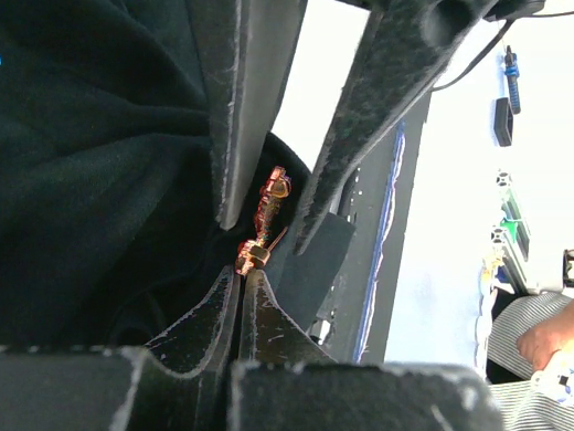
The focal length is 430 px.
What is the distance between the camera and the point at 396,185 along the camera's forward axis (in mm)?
456

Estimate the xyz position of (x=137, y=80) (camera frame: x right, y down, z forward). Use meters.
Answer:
(-0.067, -0.061, 0.191)

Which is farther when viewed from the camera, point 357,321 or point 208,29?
point 357,321

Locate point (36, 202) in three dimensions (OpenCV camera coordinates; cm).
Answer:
(-7.9, -0.4, 13.3)

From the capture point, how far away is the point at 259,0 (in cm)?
9.1

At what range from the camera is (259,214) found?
0.453ft

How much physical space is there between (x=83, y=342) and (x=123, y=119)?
0.292 feet

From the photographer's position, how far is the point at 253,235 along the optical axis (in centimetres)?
14.2

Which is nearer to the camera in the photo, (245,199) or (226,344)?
(226,344)

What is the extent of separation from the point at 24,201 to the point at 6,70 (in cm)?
6.2

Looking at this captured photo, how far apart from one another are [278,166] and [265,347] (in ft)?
0.267

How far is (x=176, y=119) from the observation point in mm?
179

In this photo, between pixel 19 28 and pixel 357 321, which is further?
pixel 357 321

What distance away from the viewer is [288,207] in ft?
0.470

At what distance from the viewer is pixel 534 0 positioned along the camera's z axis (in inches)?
16.73

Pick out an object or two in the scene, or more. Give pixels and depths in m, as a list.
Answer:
- brooch [273,198]: 0.137 m

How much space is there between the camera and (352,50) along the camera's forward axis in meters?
0.395

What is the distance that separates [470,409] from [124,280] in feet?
0.464
